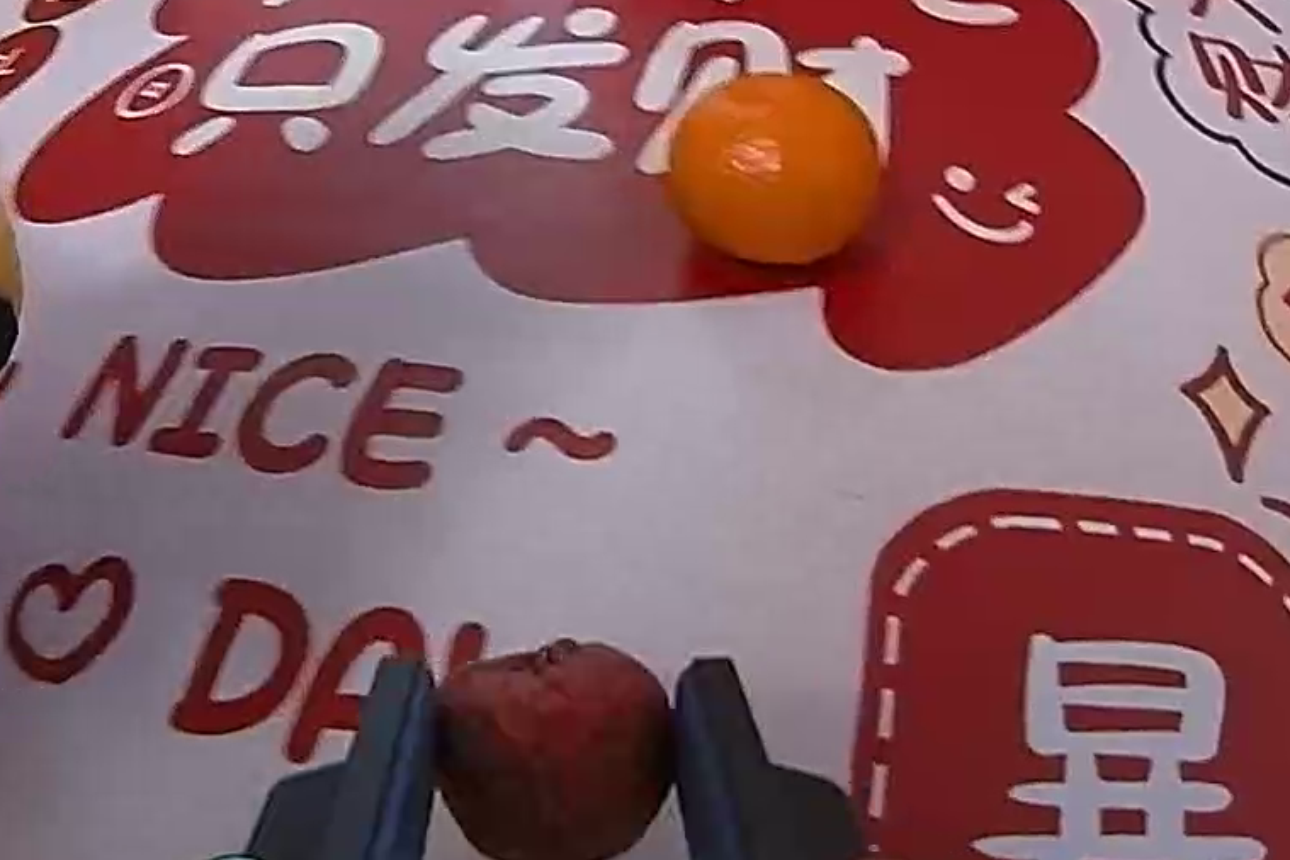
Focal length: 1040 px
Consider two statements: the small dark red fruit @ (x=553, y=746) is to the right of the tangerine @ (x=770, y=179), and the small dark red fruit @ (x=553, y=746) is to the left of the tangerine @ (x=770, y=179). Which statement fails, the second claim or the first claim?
the first claim
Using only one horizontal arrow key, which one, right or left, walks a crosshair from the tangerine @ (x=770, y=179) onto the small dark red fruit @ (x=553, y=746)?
left
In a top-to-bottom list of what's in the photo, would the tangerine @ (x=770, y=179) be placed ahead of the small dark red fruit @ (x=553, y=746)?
yes
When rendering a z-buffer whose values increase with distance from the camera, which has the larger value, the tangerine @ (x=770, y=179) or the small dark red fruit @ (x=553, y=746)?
the tangerine
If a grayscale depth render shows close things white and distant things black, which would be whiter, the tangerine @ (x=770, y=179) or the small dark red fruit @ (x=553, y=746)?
the small dark red fruit
